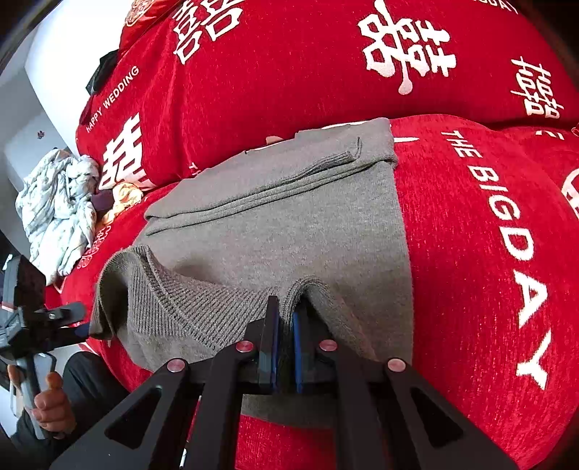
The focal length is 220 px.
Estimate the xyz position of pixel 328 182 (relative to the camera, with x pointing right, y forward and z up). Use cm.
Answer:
(4.3, 20.8, 6.3)

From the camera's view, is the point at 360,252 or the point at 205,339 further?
the point at 360,252

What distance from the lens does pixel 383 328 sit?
0.346 ft

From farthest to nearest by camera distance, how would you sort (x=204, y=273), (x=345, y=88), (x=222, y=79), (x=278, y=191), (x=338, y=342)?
1. (x=222, y=79)
2. (x=345, y=88)
3. (x=278, y=191)
4. (x=204, y=273)
5. (x=338, y=342)

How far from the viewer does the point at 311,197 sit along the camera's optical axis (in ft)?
0.670

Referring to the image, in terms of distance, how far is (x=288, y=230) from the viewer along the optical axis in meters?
0.188

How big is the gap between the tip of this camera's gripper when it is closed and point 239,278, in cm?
6.0

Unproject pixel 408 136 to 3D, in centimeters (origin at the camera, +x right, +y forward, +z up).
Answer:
(17.8, 25.4, 15.8)

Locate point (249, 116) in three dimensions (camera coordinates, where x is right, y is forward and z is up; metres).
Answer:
(-0.071, 0.409, 0.275)

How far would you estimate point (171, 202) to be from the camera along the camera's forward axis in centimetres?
34.9

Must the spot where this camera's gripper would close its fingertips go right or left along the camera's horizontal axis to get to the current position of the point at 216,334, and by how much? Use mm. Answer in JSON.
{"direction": "left", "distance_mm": 41}

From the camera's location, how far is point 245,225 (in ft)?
0.724

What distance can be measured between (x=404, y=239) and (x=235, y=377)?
12.6 cm

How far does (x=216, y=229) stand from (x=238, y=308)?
132 millimetres

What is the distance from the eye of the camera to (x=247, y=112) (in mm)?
403

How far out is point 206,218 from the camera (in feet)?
0.846

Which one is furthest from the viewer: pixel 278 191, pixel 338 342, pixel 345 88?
pixel 345 88

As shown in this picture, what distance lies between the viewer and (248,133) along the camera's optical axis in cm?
44.5

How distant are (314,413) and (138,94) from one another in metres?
0.850

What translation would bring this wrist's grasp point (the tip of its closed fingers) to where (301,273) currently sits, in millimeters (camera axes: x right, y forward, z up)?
(11, 24, 19)

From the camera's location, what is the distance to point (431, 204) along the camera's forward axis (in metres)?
0.149

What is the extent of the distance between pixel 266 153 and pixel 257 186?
0.552ft

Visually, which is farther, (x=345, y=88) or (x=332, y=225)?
(x=345, y=88)

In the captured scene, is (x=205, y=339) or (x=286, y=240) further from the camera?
(x=286, y=240)

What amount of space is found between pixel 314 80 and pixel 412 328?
16.33 inches

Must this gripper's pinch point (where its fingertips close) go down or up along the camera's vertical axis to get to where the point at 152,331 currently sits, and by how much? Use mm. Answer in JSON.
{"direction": "down", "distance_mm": 26}

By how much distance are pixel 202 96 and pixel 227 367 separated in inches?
21.24
